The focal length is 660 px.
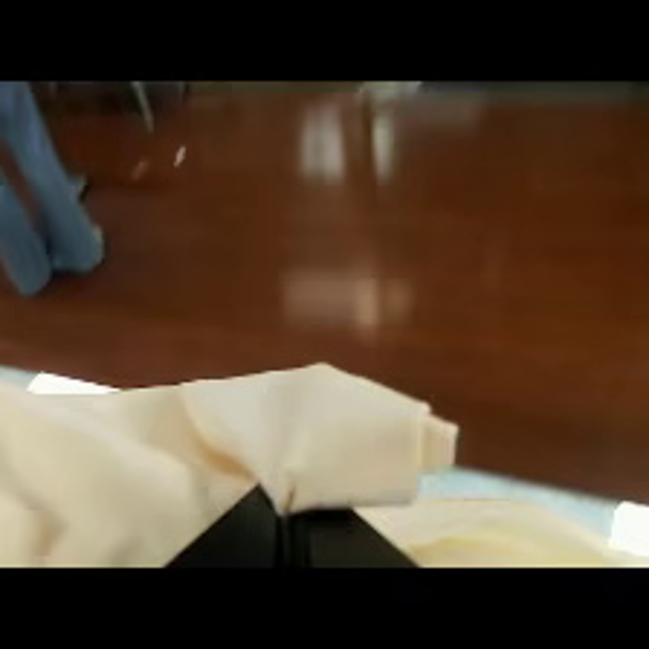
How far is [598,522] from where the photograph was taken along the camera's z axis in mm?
730

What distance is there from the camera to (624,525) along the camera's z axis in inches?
28.40

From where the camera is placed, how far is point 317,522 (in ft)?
0.515

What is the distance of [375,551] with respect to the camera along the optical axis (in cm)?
13.8
